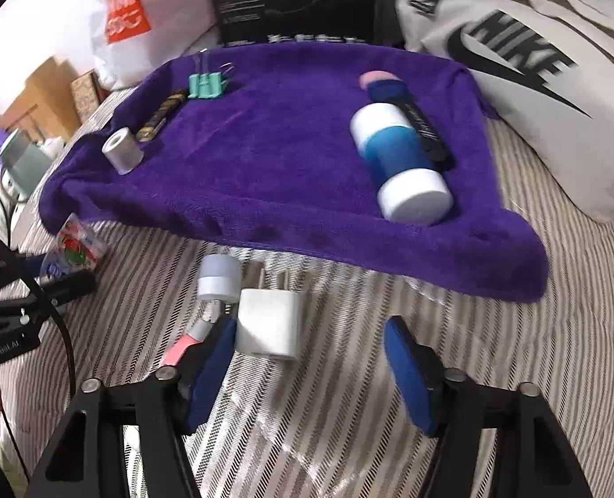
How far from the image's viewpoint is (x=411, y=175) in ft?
0.40

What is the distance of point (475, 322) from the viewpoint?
0.12m

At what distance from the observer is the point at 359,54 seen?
20.9 cm

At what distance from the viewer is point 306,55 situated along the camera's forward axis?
223 mm

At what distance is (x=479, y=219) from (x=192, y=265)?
16.2 centimetres

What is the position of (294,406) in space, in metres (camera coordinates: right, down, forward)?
(-0.006, 0.075, 0.115)

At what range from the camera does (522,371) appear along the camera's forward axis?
0.10 meters

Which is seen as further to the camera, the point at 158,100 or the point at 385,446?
the point at 158,100

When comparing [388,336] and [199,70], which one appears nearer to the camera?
[388,336]

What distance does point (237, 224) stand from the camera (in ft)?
0.44

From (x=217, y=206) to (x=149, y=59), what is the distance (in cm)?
33.1

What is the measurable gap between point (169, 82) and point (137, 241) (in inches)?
8.44

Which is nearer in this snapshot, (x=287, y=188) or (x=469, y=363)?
(x=469, y=363)

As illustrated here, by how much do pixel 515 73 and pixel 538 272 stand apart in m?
0.16

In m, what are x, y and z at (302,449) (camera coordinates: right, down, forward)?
(-0.002, 0.094, 0.104)

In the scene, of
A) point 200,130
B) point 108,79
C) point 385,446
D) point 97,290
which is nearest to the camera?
point 385,446

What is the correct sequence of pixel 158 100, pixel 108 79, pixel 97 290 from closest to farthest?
pixel 97 290 < pixel 158 100 < pixel 108 79

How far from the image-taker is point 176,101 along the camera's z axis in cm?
23.5

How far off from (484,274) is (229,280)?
4.84 inches

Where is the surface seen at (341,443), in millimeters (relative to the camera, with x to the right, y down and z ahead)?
(16, 91, 104)

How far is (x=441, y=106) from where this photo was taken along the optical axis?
189mm

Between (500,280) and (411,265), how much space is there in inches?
1.94

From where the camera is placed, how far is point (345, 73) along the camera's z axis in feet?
0.73
